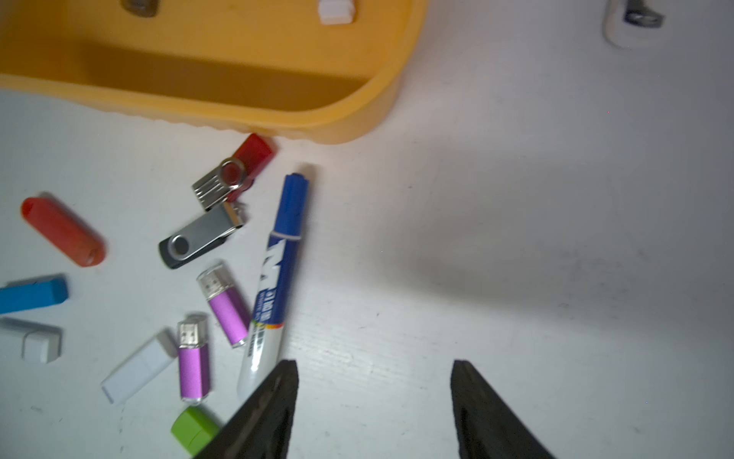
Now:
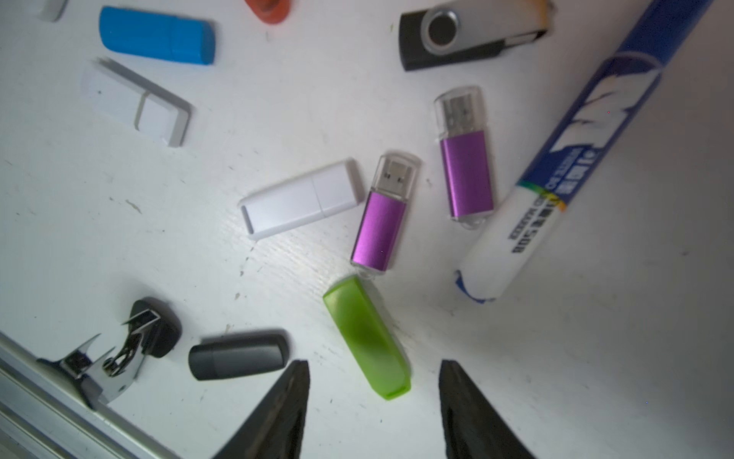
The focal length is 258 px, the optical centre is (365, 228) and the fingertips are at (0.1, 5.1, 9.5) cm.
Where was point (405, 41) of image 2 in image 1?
[163, 257]
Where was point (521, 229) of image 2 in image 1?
[252, 348]
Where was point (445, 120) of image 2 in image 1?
[205, 290]
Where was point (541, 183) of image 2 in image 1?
[254, 317]
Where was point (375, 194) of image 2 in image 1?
[181, 349]
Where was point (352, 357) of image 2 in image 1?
out of view
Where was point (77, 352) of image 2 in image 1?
out of view
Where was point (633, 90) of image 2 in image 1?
[278, 253]
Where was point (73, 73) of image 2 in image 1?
out of view
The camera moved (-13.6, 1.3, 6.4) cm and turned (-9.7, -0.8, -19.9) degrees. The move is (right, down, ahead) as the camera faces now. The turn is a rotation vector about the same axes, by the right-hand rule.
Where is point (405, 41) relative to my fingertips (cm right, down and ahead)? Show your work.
Match in image 1: (163, 257)
Lens distortion: small
Without the rotation = (163, 257) rotated by (9.7, 0.8, 19.9) degrees = (175, 144)
Shift in x = 175 - 405 = -230 px
Pixels from centre = 175 - 365 = -190 px
Depth = (focal length * move right - pixels from centre * move ahead) / shift = (258 * (-13.6) - (-190) * 6.4) / (-230) = (-3508.8 - (-1216)) / (-230) = -2292.8 / (-230) = 10.0 cm
Right of the camera ~ 1.5 cm
Down from the camera ~ -6.8 cm
Offset = (right, down, depth) - fingertips = (1.5, -6.8, 10.0) - (0.1, 5.1, 9.5) = (1.4, -11.9, 0.5) cm
Would the fingertips close on that exact spot? no
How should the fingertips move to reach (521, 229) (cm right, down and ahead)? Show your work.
Match in image 1: (252, 348)
Lens distortion: small
Without the rotation = (252, 348) rotated by (9.7, 0.8, 19.9) degrees = (237, 257)
Shift in x = 237 - 521 = -284 px
Pixels from centre = 237 - 365 = -128 px
Depth = (focal length * move right - pixels from centre * move ahead) / shift = (258 * (-13.6) - (-128) * 6.4) / (-284) = (-3508.8 - (-819.2)) / (-284) = -2689.6 / (-284) = 9.5 cm
Right of the camera = (x - centre x) * depth / focal length = (521 - 365) * 9.5 / 258 = 5.7 cm
Down from the camera = (y - centre y) * depth / focal length = (229 - 228) * 9.5 / 258 = 0.0 cm
Offset = (right, down, depth) - fingertips = (5.7, 0.0, 9.5) - (0.1, 5.1, 9.5) = (5.6, -5.1, 0.0) cm
Would the fingertips close on that exact spot? no
